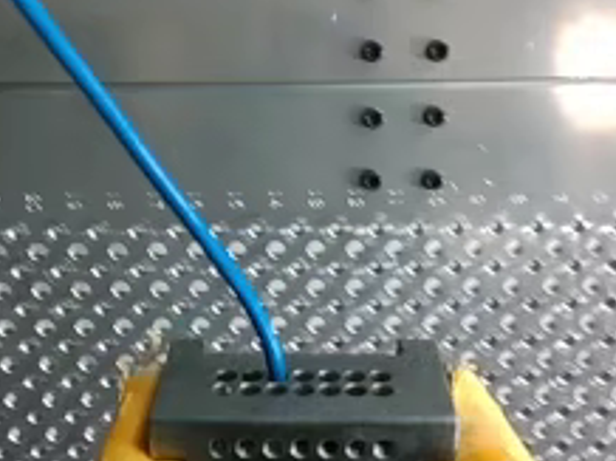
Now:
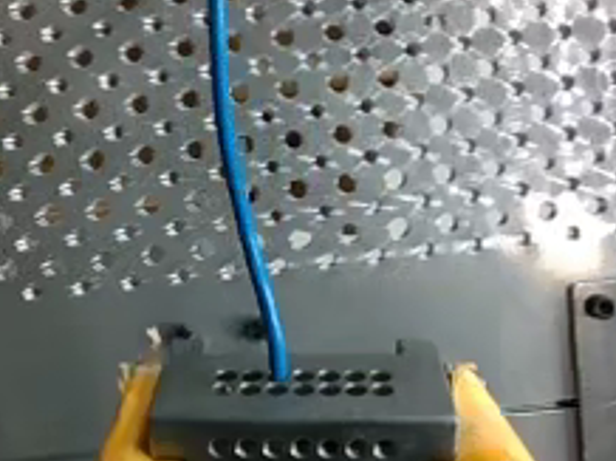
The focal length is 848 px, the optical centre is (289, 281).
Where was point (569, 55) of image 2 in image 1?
out of view
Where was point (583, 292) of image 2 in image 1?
out of view
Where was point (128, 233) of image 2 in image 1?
out of view
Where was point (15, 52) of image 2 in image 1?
out of view
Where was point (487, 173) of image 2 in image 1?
out of view
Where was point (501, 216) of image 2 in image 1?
out of view
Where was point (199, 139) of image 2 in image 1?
out of view
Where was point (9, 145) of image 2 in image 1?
out of view
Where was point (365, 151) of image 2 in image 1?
out of view
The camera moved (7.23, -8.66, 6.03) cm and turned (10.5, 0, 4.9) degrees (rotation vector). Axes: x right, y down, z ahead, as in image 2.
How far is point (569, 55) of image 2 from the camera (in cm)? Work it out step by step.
Same point in image 1: out of view, so can't triangulate
Depth ~ 33.9 cm
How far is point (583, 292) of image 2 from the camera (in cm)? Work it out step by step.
Same point in image 1: out of view, so can't triangulate
Depth ~ 34.6 cm
